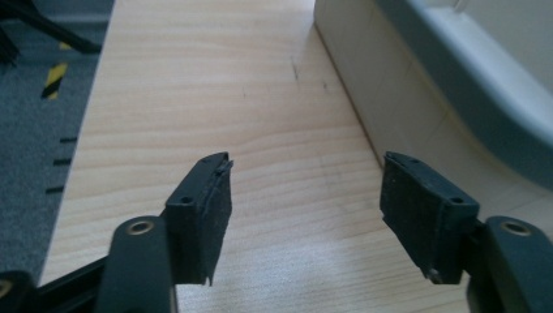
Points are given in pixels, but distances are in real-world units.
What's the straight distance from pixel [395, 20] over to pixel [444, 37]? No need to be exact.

3 centimetres

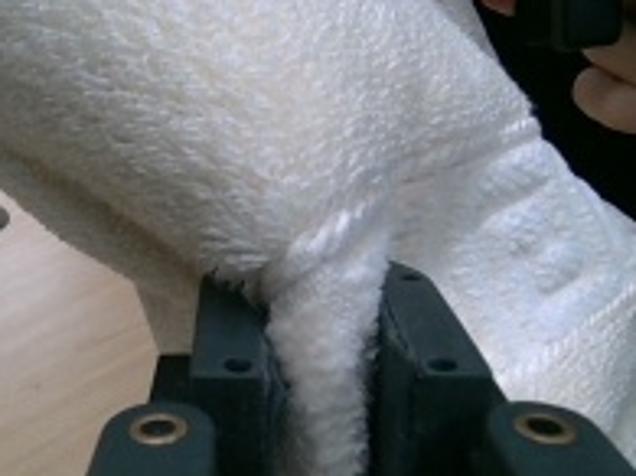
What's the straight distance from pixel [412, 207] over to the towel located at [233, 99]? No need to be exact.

4 centimetres

